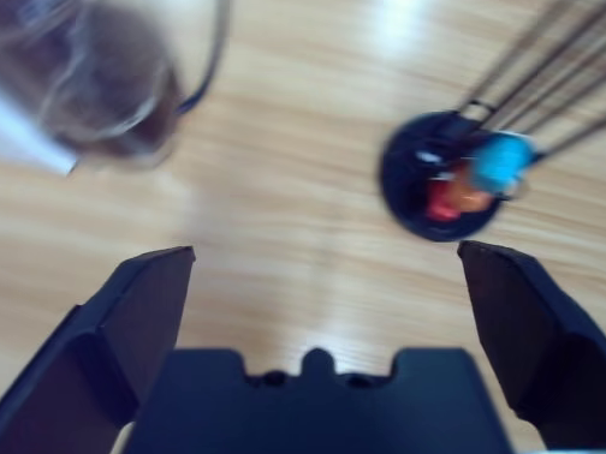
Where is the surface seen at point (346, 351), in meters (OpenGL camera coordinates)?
(0.033, -0.095, -0.263)

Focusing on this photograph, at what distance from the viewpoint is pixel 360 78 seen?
0.314 metres

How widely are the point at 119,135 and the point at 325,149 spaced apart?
14.7 cm

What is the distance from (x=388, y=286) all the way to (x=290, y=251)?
0.083 m

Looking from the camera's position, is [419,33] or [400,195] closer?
[400,195]

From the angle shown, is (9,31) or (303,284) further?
(303,284)

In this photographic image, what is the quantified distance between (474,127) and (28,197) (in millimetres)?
349

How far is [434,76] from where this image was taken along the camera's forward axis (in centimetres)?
32.0

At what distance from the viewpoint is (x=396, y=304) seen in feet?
0.901

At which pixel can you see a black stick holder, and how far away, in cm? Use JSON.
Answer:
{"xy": [450, 175], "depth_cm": 24.7}

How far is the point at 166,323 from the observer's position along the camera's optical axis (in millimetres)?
97

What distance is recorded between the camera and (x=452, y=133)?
29.8 centimetres

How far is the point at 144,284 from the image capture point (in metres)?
0.087

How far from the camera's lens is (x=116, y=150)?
0.250 metres

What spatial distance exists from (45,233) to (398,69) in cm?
30.8

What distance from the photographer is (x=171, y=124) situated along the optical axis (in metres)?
0.272

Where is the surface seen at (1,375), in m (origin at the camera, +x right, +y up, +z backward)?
(-0.209, -0.103, -0.242)

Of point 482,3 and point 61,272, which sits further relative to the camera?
point 482,3
